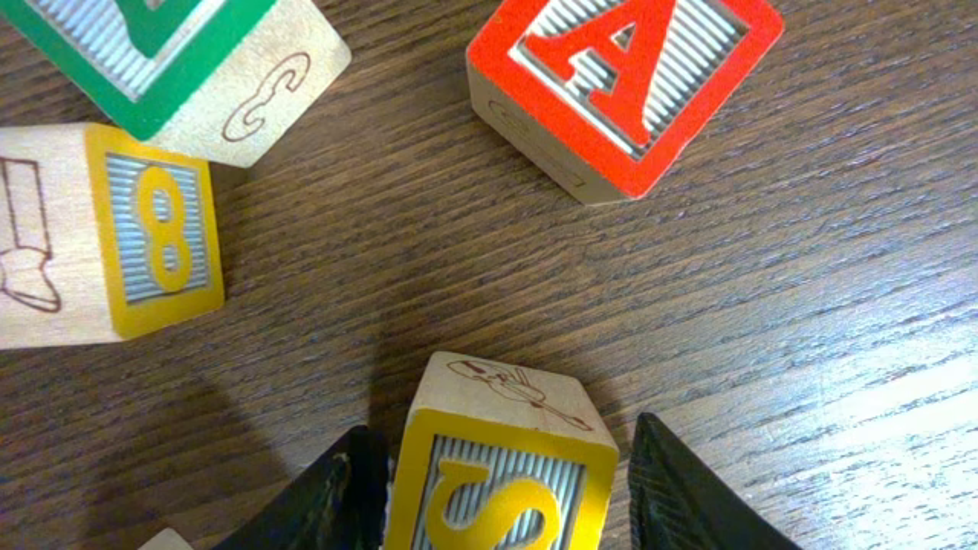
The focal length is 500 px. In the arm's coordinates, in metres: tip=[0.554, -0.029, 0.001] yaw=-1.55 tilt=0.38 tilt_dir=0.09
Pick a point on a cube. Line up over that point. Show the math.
Cube: pixel (508, 463)
Spot straight below the gripper: (484, 451)
Error right in the image ~ 0.004 m
Error up in the image ~ 0.010 m (as if seen from straight overhead; perspective puts the point's pixel below the landing spot)
Image right, in the arm's axes = (cos(yaw), sin(yaw)) = (cos(-1.55), sin(-1.55)) = (0.021, -1.000)
Image up, in the arm's axes = (-sin(yaw), cos(yaw)) = (1.000, 0.021)
Move = error right * image right + error up * image up = 0.004 * (0.021, -1.000) + 0.010 * (1.000, 0.021) = (0.010, -0.004) m
New position = tip + move = (0.554, -0.029) + (0.010, -0.004) = (0.564, -0.033) m
Distance to move = sqrt(0.010**2 + (-0.004)**2) = 0.011 m
Lined up before the move (within 0.02 m)? 0.011 < 0.02, so yes
